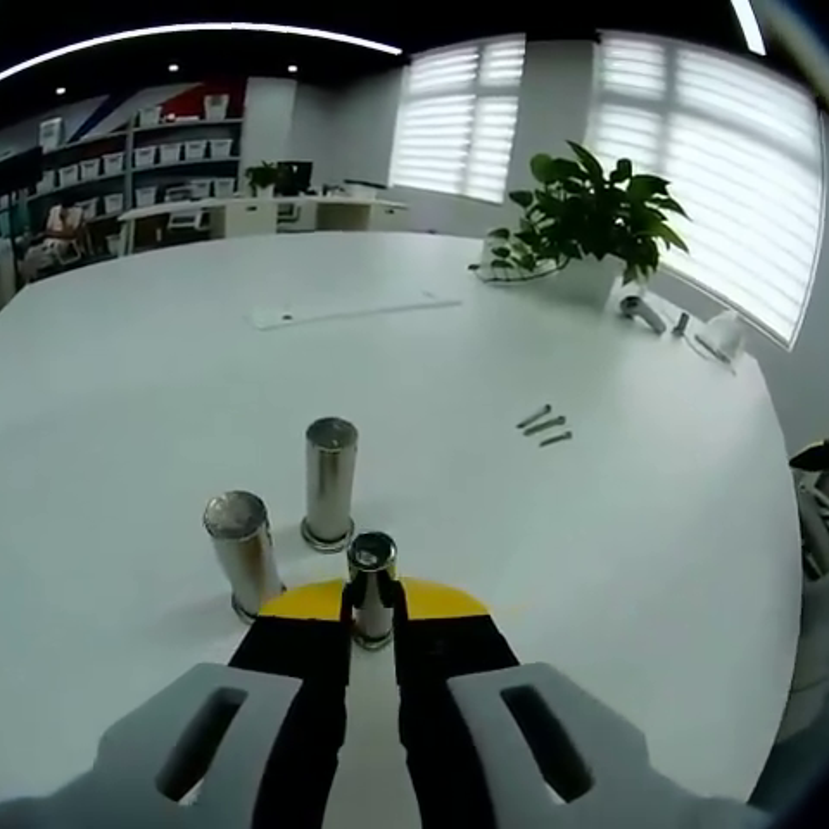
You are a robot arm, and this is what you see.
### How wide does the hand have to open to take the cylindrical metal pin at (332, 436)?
0.7 inches.

